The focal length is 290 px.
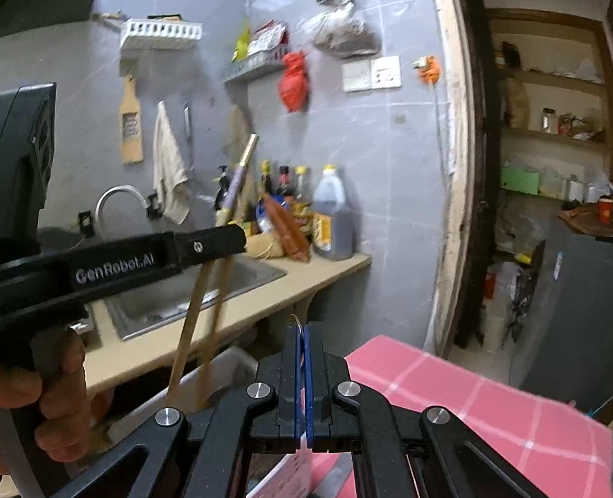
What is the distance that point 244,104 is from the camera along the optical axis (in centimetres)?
100.3

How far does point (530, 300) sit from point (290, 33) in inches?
64.67

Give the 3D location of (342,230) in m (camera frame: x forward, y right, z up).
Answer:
(0.778, 0.098, 0.050)

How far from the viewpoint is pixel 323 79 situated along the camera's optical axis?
2.499 feet

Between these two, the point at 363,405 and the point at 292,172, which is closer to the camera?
the point at 363,405

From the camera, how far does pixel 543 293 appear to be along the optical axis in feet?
3.06

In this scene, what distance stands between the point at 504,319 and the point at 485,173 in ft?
2.59

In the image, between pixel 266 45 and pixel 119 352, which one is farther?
pixel 266 45

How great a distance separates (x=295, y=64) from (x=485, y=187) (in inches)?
41.26

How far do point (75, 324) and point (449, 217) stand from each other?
81.4cm

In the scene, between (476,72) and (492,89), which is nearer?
(476,72)

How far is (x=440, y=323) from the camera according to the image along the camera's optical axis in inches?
28.50

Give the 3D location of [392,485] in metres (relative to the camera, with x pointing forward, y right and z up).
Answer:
(0.043, 0.018, -0.048)

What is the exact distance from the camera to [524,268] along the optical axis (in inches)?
52.46

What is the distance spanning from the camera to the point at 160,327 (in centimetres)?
49.0

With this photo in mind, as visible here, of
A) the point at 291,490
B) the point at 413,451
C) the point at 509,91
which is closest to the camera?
the point at 413,451

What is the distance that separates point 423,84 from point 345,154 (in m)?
0.30

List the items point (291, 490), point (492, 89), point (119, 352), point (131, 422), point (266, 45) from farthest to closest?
point (492, 89) → point (266, 45) → point (119, 352) → point (291, 490) → point (131, 422)

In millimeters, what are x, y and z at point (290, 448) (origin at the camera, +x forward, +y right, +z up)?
(66, -4, -54)

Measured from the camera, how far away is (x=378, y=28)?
58.6 cm

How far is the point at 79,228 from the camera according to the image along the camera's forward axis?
2.135ft

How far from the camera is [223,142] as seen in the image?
3.234 feet

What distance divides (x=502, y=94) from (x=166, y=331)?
6.589 ft
